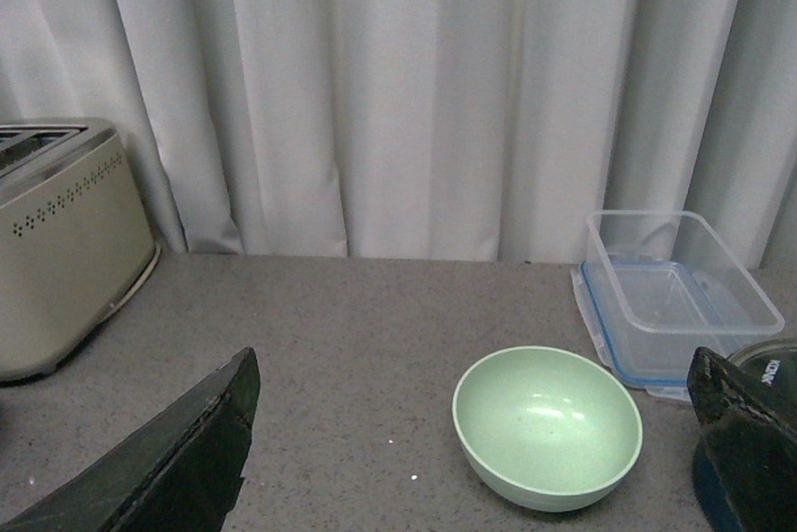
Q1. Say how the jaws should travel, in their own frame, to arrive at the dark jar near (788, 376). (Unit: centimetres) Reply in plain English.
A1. For the tool tip to get to the dark jar near (788, 376), move it 26.9cm right, 21.3cm down and 21.4cm forward.

